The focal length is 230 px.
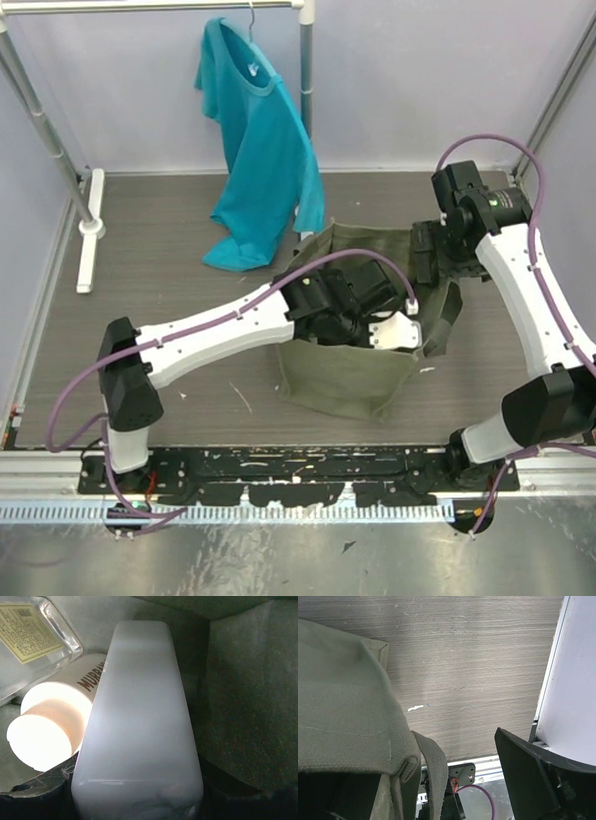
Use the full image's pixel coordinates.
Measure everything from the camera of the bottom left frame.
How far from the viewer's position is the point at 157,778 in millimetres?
72

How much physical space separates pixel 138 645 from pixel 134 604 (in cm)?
12.3

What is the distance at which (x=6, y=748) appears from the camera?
0.22 meters

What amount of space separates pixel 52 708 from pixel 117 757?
0.10 m

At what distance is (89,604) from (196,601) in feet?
0.41

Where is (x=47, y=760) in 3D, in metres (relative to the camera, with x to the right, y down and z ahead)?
(-0.072, 0.037, 0.159)

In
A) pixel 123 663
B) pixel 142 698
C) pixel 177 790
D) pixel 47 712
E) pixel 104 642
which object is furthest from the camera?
pixel 104 642

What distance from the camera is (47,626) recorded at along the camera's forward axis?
0.23 meters

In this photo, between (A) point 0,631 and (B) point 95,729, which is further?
(A) point 0,631

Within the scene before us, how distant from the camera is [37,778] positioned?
0.08 meters

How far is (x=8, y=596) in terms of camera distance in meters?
0.20

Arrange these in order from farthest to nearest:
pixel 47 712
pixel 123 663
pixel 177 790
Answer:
pixel 47 712 > pixel 123 663 > pixel 177 790

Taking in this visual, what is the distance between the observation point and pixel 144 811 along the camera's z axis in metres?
0.07

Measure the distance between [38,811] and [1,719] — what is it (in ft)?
0.81

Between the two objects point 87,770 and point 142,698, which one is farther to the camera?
point 142,698

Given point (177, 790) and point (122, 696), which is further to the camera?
point (122, 696)

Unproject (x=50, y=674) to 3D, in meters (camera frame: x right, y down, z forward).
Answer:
(-0.086, -0.029, 0.200)

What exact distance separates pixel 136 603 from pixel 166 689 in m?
0.17

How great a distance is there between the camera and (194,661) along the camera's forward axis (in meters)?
0.27

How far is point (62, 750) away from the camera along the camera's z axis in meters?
0.16

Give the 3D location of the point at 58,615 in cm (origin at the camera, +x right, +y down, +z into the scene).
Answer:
(-10.2, -10.4, 26.0)

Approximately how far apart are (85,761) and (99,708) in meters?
0.03

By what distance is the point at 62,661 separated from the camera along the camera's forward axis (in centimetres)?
22.5
